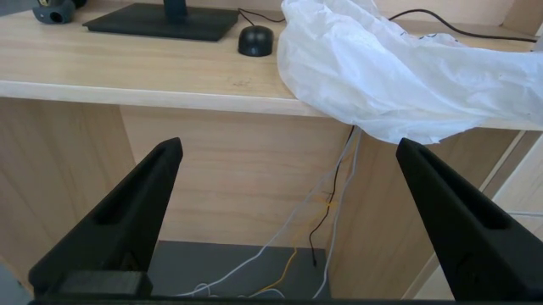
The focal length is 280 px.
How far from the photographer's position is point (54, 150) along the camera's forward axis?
0.601 meters

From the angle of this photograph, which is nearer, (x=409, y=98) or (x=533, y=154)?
(x=409, y=98)

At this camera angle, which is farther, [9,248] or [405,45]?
[9,248]

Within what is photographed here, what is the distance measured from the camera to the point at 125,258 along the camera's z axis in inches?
2.92

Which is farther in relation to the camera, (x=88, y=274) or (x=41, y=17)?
(x=41, y=17)

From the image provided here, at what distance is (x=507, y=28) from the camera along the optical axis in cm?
60.2

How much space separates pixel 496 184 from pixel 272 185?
672 millimetres

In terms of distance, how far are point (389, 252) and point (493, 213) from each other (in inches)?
23.55

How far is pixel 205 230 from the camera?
1.120m

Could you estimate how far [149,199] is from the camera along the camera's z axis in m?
0.091

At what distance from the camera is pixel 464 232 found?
82mm

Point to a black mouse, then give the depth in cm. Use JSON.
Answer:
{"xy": [254, 38], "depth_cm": 39.3}

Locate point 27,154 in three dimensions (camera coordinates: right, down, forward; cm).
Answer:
(-49.2, -0.5, 54.3)

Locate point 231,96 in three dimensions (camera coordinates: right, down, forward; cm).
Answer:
(-4.3, -6.6, 29.8)

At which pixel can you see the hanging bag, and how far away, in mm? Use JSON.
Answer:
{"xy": [399, 69], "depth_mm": 221}

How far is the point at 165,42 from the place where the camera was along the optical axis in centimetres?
43.1

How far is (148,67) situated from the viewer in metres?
0.352

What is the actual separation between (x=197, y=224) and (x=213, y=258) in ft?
0.507

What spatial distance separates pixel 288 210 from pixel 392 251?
47.1 centimetres
